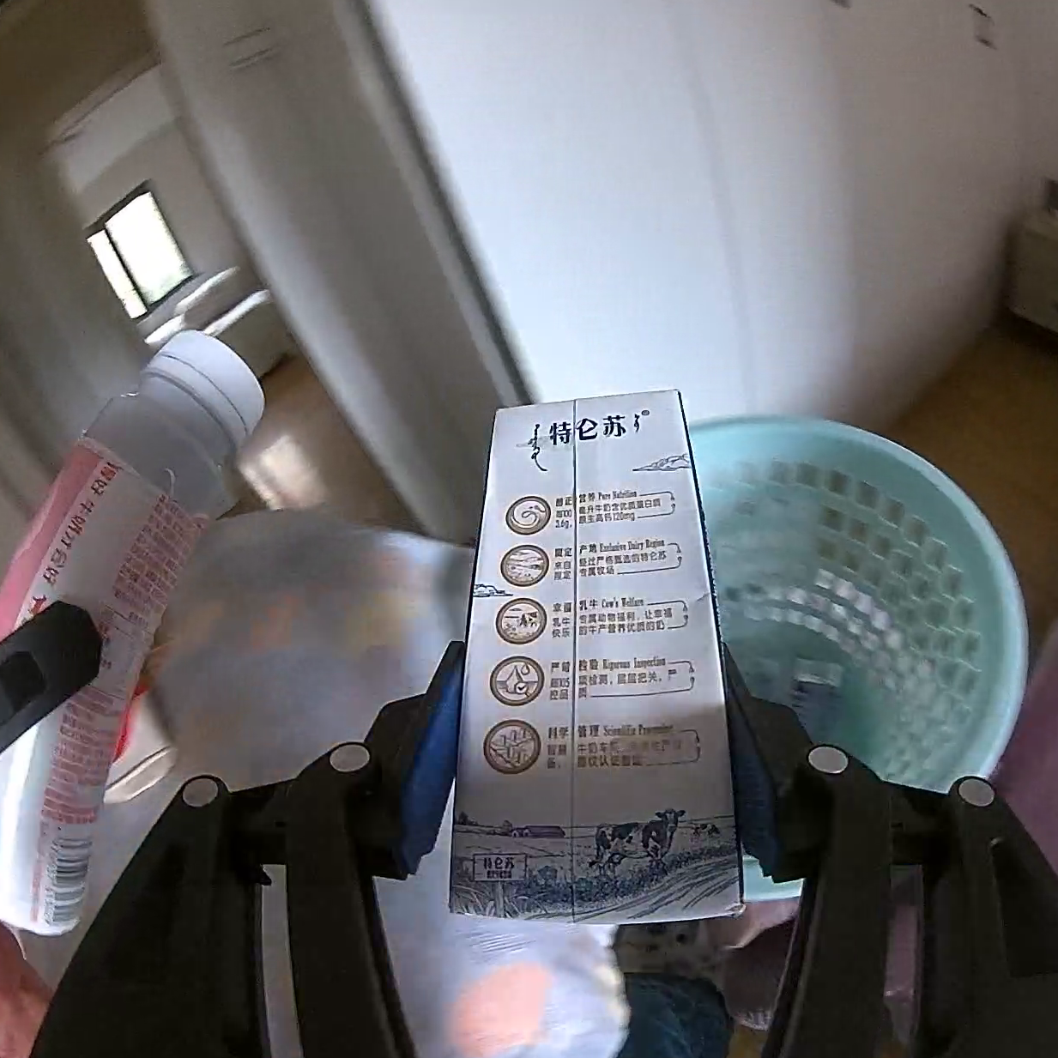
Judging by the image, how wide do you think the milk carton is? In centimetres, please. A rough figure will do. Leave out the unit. 5
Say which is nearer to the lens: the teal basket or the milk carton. milk carton
